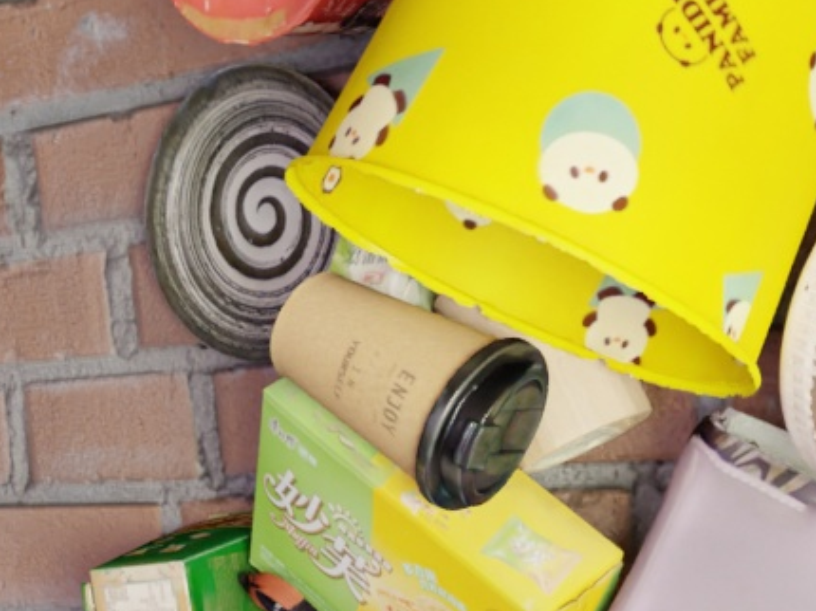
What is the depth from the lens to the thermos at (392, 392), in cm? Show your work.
Edge pixels: (270, 346), (534, 439)
True size across the view ≈ 14.0 cm
Apparent size = √((534 − 270)² + (439 − 346)²) = 280 px
Focal length ≈ 1740 px
Depth = focal length × true size ÷ apparent size = 1740 × 14.0 ÷ 280 = 87.0 cm
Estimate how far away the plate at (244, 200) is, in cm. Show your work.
Edge pixels: (252, 64), (255, 363)
True size across the view ≈ 18.2 cm
Apparent size = √((255 − 252)² + (363 − 64)²) = 299 px
Depth = focal length × true size ÷ apparent size = 1740 × 18.2 ÷ 299 = 105.9 cm
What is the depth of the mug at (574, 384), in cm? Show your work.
Edge pixels: (445, 296), (542, 471)
True size across the view ≈ 10.7 cm
Apparent size = √((542 − 445)² + (471 − 296)²) = 200 px
Depth = focal length × true size ÷ apparent size = 1740 × 10.7 ÷ 200 = 93.1 cm
